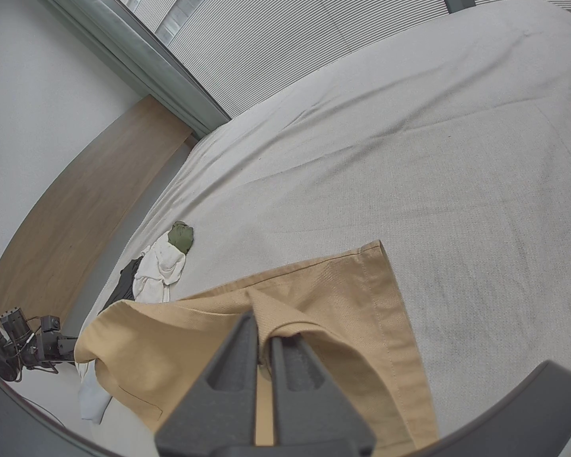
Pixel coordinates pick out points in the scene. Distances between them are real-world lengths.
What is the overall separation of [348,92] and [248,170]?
316 mm

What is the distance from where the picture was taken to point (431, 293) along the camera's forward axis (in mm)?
155

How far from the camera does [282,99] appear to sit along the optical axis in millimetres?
710

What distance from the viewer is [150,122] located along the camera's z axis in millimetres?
959

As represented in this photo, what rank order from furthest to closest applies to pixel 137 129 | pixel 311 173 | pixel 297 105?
1. pixel 137 129
2. pixel 297 105
3. pixel 311 173

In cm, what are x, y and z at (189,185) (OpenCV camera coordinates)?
(-37.6, -16.6, 73.7)

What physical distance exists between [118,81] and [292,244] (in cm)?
149.6

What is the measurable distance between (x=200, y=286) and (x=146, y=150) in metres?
1.015

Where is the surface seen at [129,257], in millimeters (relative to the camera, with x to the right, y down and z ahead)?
(-619, 131, 687)

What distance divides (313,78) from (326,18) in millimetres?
337

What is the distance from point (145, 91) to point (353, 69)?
1.212 meters

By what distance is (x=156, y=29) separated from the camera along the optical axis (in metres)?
0.703

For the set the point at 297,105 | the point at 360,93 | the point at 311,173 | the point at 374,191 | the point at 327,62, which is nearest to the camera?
the point at 374,191

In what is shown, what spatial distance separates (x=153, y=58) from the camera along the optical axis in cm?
73.6

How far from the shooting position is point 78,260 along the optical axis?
64.4 cm

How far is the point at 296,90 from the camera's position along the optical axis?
69.3cm

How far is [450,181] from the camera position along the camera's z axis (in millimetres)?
190

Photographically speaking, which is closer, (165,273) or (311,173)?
(311,173)

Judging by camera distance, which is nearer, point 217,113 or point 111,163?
point 111,163

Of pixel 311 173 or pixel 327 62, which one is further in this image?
pixel 327 62

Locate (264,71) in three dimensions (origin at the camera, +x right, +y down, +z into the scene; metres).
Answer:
(-0.090, -0.804, 0.872)

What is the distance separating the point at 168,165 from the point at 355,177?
122.4 cm

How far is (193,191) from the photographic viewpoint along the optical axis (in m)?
0.672
